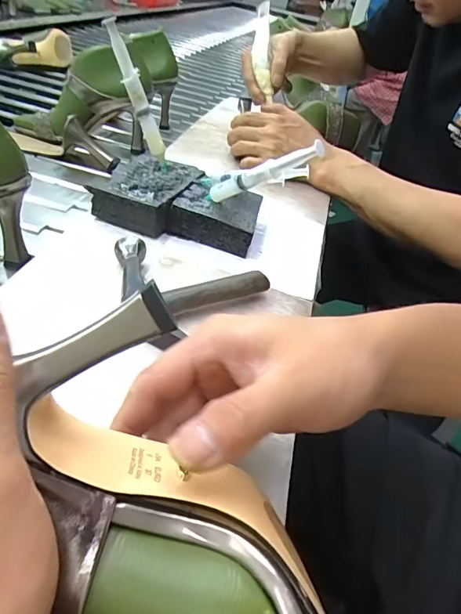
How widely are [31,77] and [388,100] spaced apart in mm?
1778

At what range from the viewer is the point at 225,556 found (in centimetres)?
16.9

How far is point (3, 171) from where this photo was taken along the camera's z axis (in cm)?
40.4

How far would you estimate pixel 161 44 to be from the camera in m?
0.790

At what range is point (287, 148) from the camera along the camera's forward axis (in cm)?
62.1

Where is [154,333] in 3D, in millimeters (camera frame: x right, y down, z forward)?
(-30, 10, 173)

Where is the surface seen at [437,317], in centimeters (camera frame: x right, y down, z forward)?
(12.1, 0.6, 26.1)

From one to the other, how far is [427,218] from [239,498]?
492 mm

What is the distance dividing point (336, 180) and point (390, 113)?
1.971m

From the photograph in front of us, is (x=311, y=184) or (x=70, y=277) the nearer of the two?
(x=70, y=277)

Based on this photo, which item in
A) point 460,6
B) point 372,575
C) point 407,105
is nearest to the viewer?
point 372,575

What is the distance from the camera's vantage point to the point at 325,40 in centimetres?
74.6

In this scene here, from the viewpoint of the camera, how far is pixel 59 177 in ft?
2.110

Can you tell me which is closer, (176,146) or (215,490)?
(215,490)

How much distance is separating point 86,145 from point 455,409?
614 millimetres

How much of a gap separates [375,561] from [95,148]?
63.7 centimetres

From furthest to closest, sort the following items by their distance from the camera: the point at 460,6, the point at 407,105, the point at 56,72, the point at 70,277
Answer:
the point at 56,72 > the point at 407,105 > the point at 460,6 > the point at 70,277

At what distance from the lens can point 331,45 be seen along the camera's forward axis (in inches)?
29.98

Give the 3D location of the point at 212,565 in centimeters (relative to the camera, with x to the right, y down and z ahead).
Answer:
(-0.7, 9.8, 16.7)

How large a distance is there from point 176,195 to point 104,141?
0.411 meters

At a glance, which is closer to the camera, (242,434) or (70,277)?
(242,434)

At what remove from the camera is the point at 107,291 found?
505 millimetres

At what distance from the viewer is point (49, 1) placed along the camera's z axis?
1.450 metres
